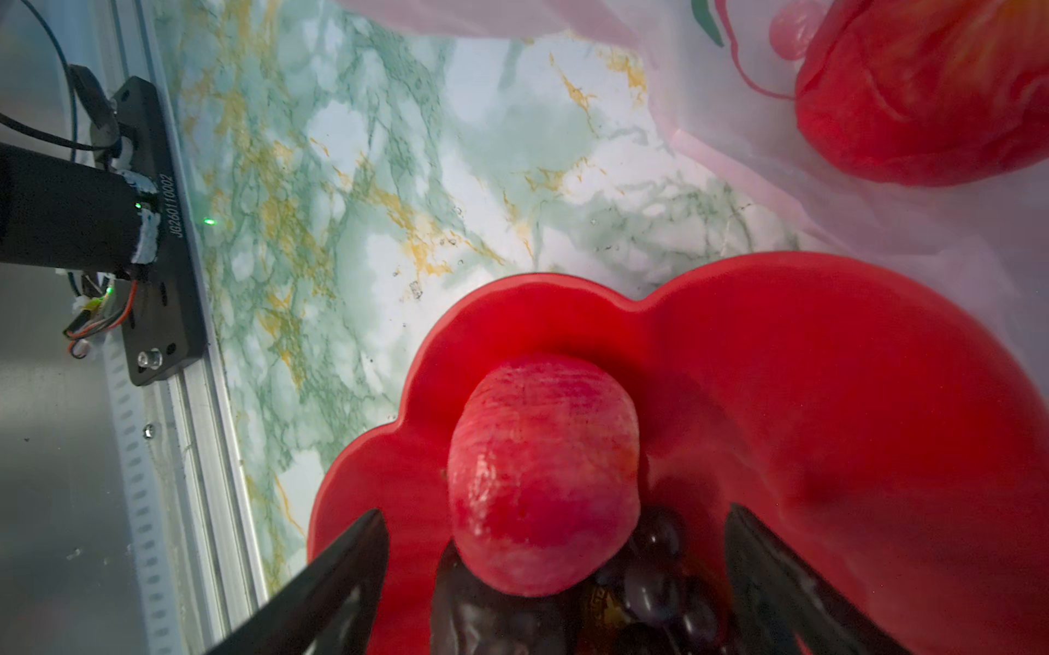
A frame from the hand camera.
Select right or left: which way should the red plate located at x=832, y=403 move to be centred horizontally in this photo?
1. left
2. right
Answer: 1.
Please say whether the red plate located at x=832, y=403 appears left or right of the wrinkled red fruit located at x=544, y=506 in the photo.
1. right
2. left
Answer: 1.
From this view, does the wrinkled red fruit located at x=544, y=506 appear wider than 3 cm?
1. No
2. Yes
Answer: 2.
